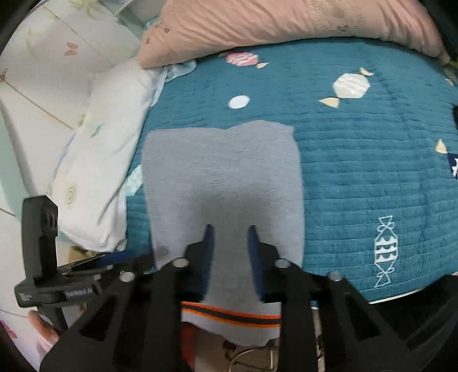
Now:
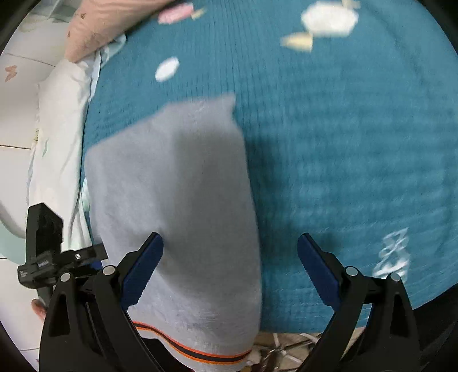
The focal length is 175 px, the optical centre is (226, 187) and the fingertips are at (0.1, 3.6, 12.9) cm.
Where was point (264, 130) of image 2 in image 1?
[306, 152]
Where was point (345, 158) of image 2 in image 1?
[353, 172]
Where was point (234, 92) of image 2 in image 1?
[292, 126]
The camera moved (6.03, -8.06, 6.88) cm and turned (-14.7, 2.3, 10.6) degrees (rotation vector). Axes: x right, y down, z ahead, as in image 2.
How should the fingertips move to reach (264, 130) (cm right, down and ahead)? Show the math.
In image 1: (306, 152)
Lens distortion: too large to triangulate
Estimated depth ≈ 15.1 cm
Right of the camera ≈ 3.6 cm
Down from the camera ≈ -5.3 cm
From the fingertips = (right, down, depth) - fingertips = (3.6, -5.3, 15.1) - (0.1, 3.6, 12.9) = (3.5, -8.9, 2.2) cm
Between the fingers? no
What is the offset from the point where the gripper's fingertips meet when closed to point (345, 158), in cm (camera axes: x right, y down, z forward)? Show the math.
In image 1: (353, 172)
Lens distortion: too large to triangulate
Estimated depth ≈ 12.2 cm
Right of the camera ≈ 10.1 cm
Down from the camera ≈ -2.5 cm
From the fingertips = (right, down, depth) - fingertips = (10.1, -2.5, 12.2) - (0.1, 3.6, 12.9) = (10.0, -6.1, -0.7) cm
Between the fingers? no
